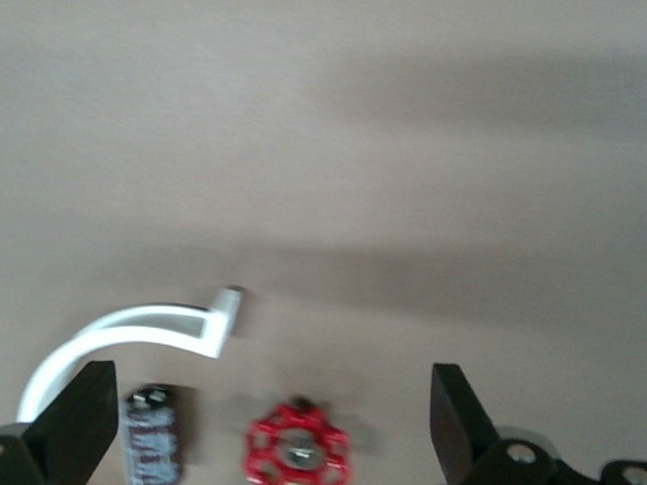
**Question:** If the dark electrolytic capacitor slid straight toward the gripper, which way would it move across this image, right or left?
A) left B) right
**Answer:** B

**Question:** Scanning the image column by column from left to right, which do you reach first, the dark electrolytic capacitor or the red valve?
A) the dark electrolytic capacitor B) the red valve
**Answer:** A

